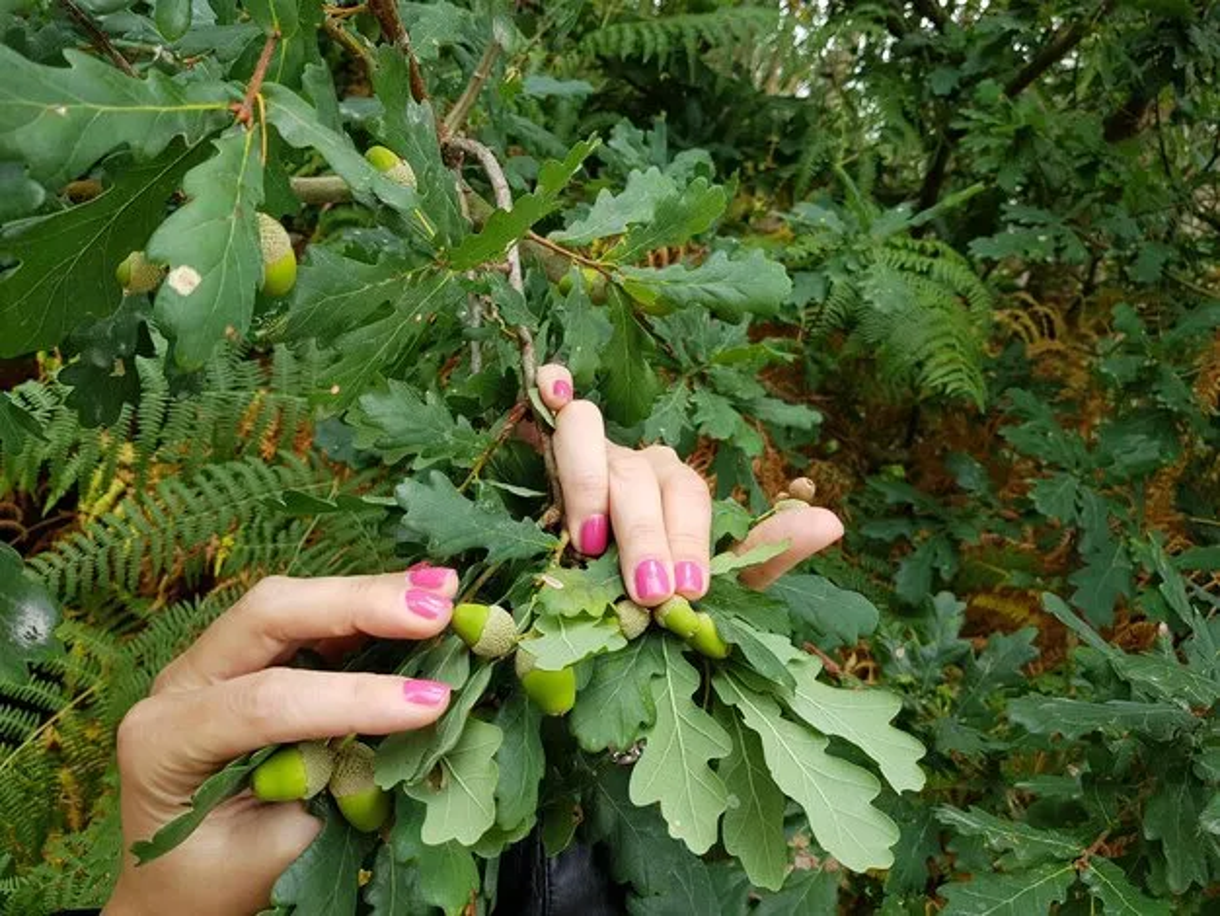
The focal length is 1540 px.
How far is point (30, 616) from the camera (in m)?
0.392
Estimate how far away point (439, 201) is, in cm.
40.0
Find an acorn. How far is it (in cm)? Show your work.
Location: (359, 788)
Edge pixels: (347, 745), (371, 831)
Apparent span = √((371 - 347)² + (831 - 745)²) = 89 px
True span ≈ 2.2 cm
Distance from the camera = focal length · true span / apparent span = 1540 · 2.2 / 89 = 38.1 cm
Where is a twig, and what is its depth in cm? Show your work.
Location: (517, 285)
Edge pixels: (482, 145), (560, 515)
Apparent span = √((560 - 482)² + (515 - 145)²) = 378 px
True span ≈ 11.2 cm
Distance from the camera = focal length · true span / apparent span = 1540 · 11.2 / 378 = 45.6 cm
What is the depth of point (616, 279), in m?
0.445
